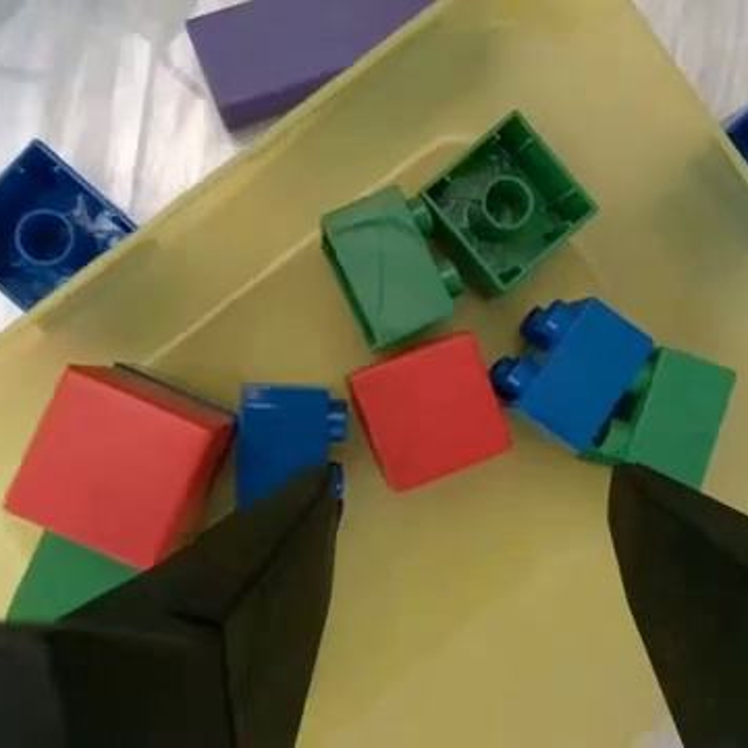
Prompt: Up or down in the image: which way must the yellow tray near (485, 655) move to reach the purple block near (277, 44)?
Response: Up.

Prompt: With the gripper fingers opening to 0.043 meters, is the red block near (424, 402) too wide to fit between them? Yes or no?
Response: No.

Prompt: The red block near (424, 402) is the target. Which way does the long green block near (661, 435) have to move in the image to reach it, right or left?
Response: Left.

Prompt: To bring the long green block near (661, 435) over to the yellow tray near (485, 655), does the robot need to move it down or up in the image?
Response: Down.

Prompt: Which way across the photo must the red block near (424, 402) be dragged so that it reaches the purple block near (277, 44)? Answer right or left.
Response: Left.

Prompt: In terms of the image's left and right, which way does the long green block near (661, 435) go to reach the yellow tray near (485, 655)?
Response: Left.

